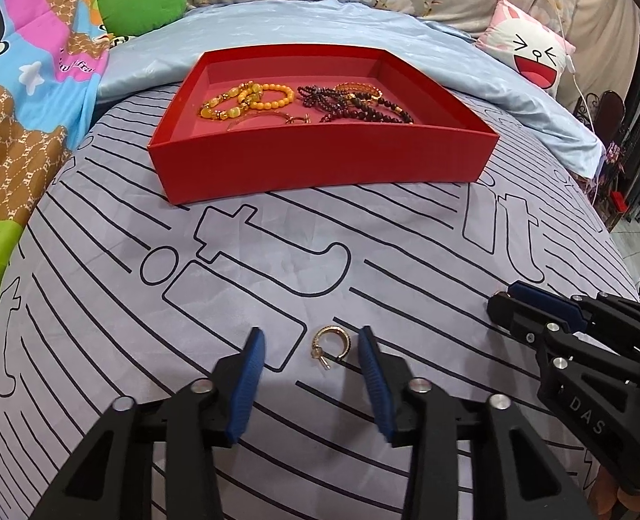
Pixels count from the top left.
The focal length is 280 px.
From the camera, the surface at column 100, row 167 is more distant than the surface at column 84, row 318 by seventy-one millimetres.
From where the picture was taken, the surface at column 525, row 212 is about one hundred ninety-five millimetres away.
The range from the camera to the surface at column 444, row 129 is one hundred fifty-two millimetres.
The camera sees the surface at column 149, row 425 at a depth of fifty-eight millimetres.
The distance separating the surface at column 84, row 318 and the surface at column 455, row 123 is roughly three hundred eighteen millimetres.
